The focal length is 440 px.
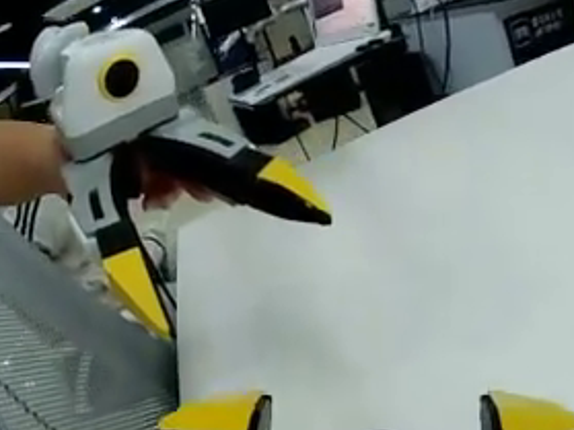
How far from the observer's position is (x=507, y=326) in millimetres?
218

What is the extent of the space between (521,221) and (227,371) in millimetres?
244

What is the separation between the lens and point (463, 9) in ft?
6.224

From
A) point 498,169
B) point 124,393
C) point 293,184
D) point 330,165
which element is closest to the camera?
point 293,184

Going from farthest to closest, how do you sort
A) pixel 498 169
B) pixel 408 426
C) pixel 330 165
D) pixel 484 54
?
pixel 484 54, pixel 330 165, pixel 498 169, pixel 408 426

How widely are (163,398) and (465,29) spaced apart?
225.7 centimetres

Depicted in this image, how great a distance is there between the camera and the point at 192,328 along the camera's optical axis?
365 mm

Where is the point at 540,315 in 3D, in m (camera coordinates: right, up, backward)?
(0.140, -0.060, -0.211)

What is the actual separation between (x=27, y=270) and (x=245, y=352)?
18.0cm

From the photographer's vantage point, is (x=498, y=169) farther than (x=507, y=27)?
No

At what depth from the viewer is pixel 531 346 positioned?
19.7 centimetres

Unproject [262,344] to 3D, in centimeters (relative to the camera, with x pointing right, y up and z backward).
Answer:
(-2.0, -9.4, -30.6)

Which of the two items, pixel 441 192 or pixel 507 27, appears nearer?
pixel 441 192

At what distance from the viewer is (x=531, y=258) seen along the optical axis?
0.254 m

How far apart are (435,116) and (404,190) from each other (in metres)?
0.219

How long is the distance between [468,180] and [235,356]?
0.262 m

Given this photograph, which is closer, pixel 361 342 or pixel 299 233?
pixel 361 342

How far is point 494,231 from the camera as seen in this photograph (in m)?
0.298

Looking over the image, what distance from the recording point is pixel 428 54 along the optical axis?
2.359 m

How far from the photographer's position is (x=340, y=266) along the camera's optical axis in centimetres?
35.2

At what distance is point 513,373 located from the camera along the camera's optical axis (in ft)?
0.621

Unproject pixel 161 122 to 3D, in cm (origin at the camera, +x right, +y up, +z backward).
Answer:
(-8.4, 5.9, -27.5)

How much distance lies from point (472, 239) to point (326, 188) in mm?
236
